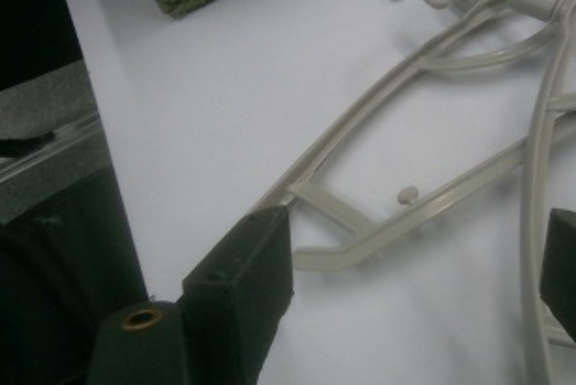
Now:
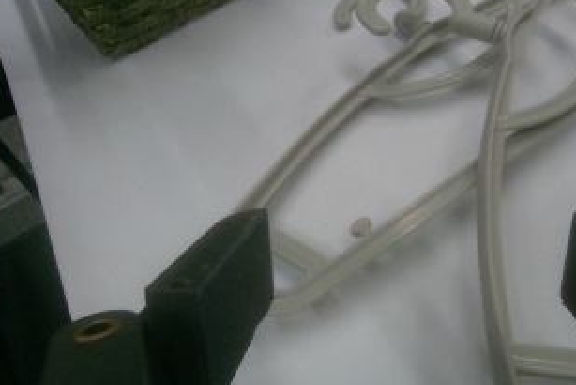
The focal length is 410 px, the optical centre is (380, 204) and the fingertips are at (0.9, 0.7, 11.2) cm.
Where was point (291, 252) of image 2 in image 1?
[340, 214]
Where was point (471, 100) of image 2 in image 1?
[524, 78]
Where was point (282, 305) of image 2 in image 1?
[328, 262]
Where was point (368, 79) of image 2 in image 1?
[421, 52]
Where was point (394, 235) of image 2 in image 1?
[435, 209]
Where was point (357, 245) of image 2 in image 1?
[402, 212]
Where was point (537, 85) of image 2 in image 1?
out of view
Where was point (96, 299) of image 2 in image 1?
[163, 250]
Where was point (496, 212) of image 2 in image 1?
[541, 192]
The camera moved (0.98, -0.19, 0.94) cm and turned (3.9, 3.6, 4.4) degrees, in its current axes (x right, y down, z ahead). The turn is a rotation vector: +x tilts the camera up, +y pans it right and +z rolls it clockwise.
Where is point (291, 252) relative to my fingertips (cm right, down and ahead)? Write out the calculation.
In image 1: (340, 214)
Lens distortion: small
With the camera's turn undone = (340, 214) rotated by (-3.9, -3.6, -4.4) degrees = (316, 246)
Shift in x = 316 - 291 = 25 px
Pixels from centre = 316 - 380 = -64 px
Depth = (focal length · move right - pixels from centre · move ahead) / shift = (410 · 0.98 - (-64) · 0.94) / 25 = (401.8 - (-60.16)) / 25 = 461.96 / 25 = 18.5 cm
Right of the camera = (x - centre x) · depth / focal length = (291 - 380) · 18.5 / 410 = -4.0 cm
Down from the camera = (y - centre y) · depth / focal length = (252 - 204) · 18.5 / 410 = 2.2 cm
Offset = (right, down, depth) - fingertips = (-4.0, 2.2, 18.5) - (0.9, 0.7, 11.2) = (-4.9, 1.5, 7.3) cm
Between the fingers? no
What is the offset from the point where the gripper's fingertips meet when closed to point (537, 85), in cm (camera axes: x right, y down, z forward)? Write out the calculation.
In image 1: out of view, so can't triangulate
Estimated depth ≈ 23.0 cm
Right of the camera = (x - centre x) · depth / focal length = (537 - 380) · 23.0 / 410 = 8.8 cm
Down from the camera = (y - centre y) · depth / focal length = (85 - 204) · 23.0 / 410 = -6.7 cm
Offset = (right, down, depth) - fingertips = (8.8, -6.7, 23.0) - (0.9, 0.7, 11.2) = (7.9, -7.4, 11.8) cm
Between the fingers? no
